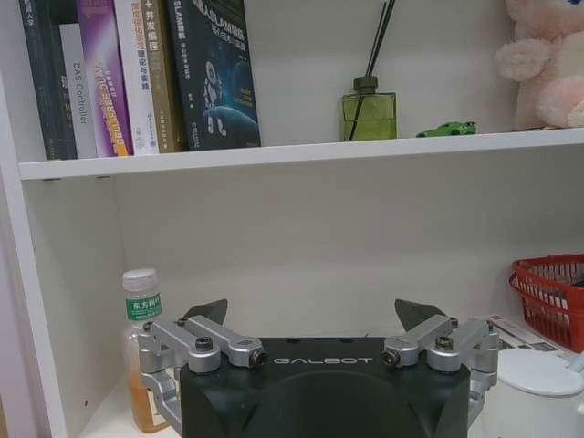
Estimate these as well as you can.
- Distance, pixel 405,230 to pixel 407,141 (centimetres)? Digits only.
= 33.0
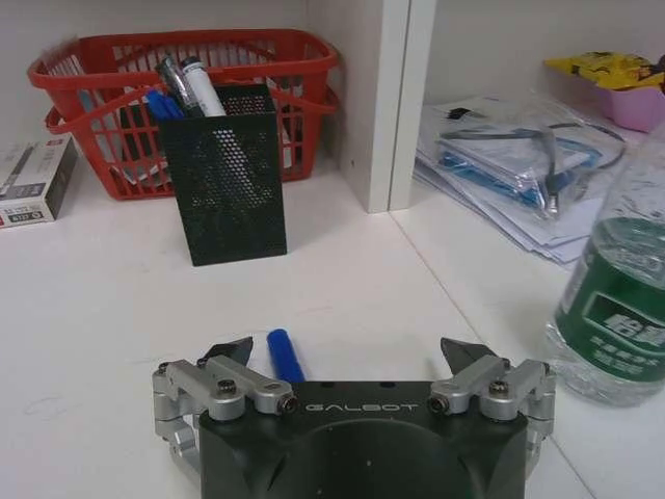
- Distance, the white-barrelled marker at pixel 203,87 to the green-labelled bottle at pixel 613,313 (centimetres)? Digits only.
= 27.6
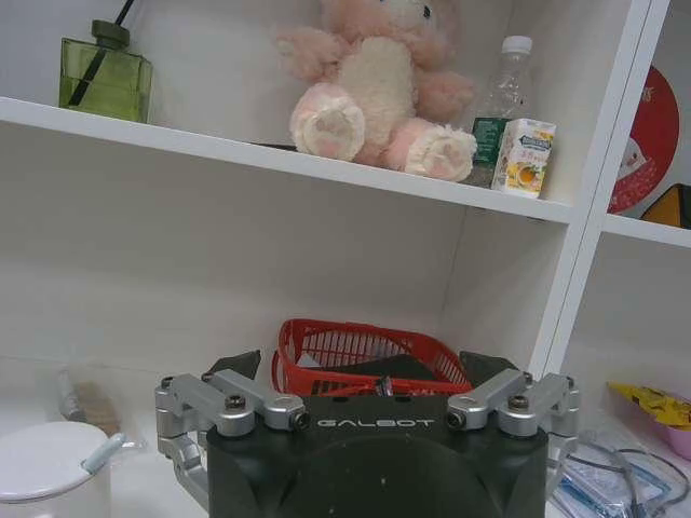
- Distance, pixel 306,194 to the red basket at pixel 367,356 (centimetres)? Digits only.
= 26.7
